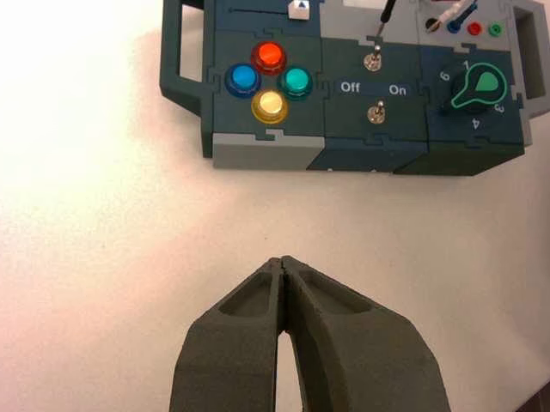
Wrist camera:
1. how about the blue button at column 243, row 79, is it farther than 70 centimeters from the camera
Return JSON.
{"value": false}
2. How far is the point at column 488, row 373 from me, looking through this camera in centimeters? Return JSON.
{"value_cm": 41.2}
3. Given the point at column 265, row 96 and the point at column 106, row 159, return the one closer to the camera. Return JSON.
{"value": "point at column 265, row 96"}
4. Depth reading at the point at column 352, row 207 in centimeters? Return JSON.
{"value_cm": 42.0}
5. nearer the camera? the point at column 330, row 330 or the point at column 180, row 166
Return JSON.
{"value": "point at column 330, row 330"}
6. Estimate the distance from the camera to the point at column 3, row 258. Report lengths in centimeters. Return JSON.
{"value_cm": 35.1}
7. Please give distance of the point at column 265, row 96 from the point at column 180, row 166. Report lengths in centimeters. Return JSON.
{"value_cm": 12.9}
